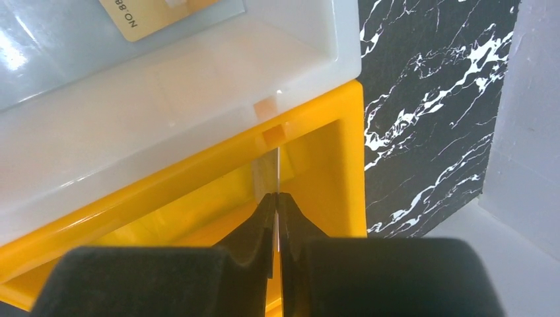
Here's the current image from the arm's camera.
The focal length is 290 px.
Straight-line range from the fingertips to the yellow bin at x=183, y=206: 7.6 cm.
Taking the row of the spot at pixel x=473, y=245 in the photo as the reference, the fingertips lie above it.
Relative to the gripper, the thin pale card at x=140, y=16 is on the left.
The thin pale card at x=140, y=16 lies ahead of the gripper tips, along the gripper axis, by 4.4 cm.
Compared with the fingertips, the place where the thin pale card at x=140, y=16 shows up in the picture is higher.
